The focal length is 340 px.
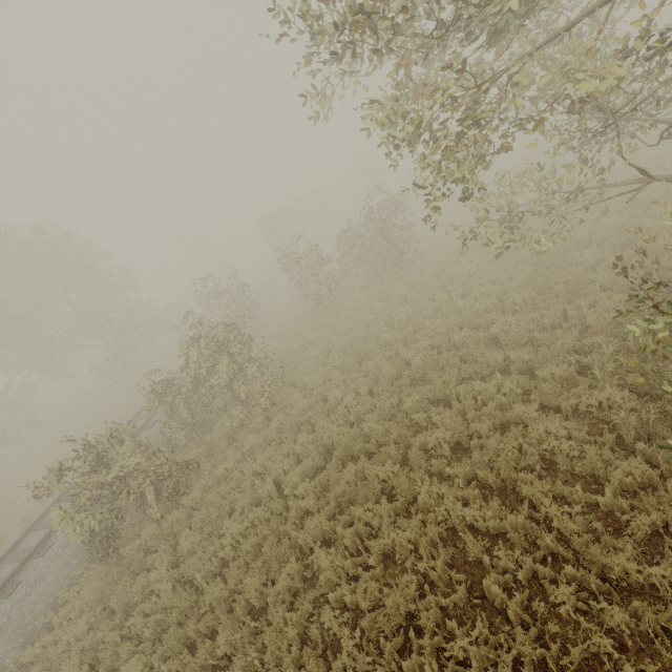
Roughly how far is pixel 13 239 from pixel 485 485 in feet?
87.9

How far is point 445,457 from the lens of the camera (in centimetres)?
743

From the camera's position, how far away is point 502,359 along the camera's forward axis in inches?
355

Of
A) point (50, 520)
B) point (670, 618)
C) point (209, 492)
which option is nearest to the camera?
point (670, 618)

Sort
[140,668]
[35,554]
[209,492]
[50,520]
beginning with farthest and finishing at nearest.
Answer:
1. [50,520]
2. [35,554]
3. [209,492]
4. [140,668]

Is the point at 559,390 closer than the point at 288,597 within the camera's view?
No

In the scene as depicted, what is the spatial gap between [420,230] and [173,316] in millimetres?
23828

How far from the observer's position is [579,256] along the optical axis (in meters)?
11.2

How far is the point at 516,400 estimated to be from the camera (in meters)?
7.76

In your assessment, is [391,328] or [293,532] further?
[391,328]

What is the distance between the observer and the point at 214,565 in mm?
7520

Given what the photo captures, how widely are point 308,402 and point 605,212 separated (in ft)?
29.4

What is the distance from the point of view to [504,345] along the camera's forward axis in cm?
927

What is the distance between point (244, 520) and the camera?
26.9 feet

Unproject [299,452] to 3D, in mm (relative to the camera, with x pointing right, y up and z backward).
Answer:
(-973, -3116, -9023)

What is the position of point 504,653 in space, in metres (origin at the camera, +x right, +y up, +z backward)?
(2.04, -3.84, -4.07)

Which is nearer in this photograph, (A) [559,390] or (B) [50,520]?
(A) [559,390]

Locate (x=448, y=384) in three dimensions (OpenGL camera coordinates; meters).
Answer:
(3.03, -1.31, -9.01)

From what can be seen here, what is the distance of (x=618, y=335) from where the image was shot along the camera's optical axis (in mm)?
8141

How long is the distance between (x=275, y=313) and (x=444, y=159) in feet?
58.4

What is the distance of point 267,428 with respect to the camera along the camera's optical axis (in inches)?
426
